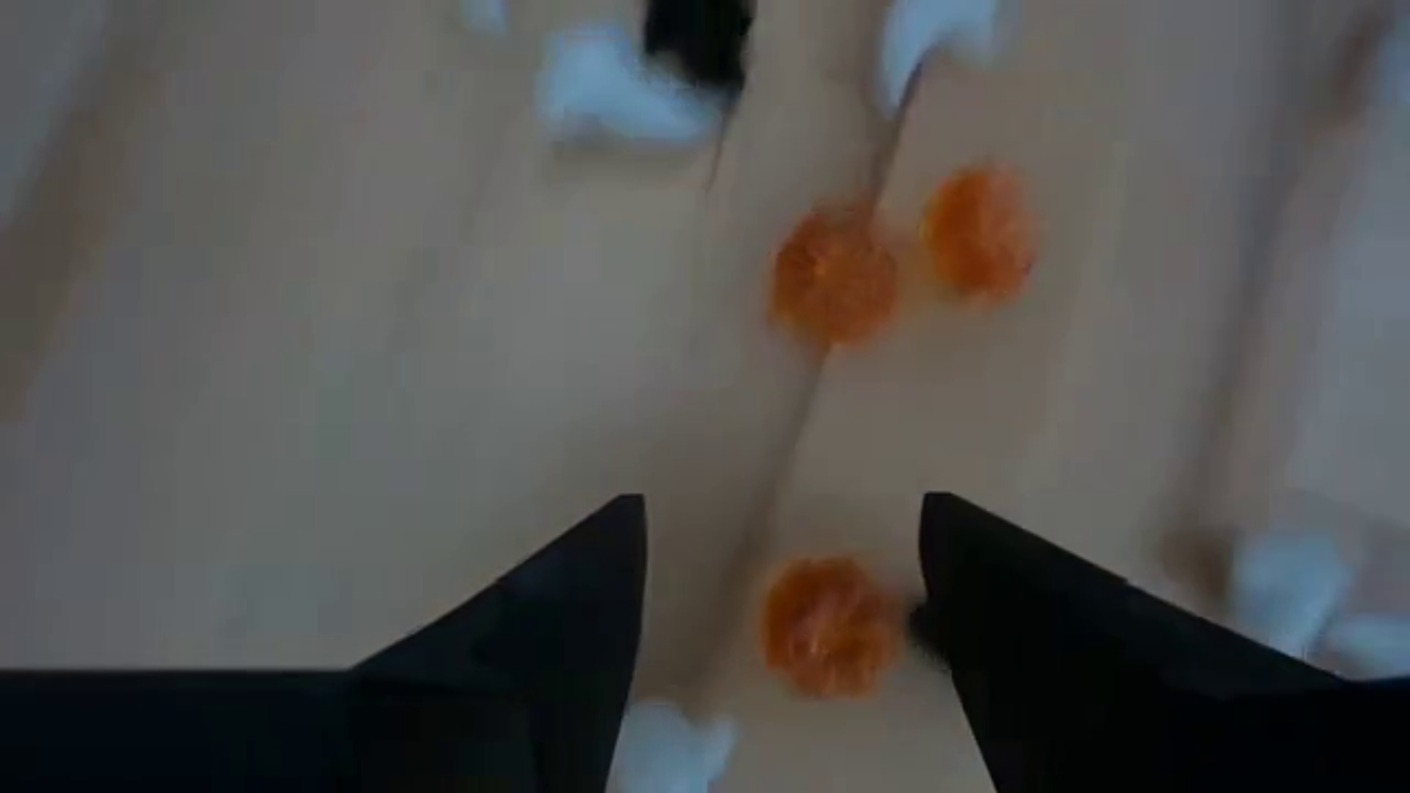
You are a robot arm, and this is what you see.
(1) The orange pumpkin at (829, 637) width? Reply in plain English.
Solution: The estimated width of the orange pumpkin at (829, 637) is 2.5 centimeters.
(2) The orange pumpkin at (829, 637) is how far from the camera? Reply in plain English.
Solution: The distance between the lens and the orange pumpkin at (829, 637) is 12.5 centimeters.
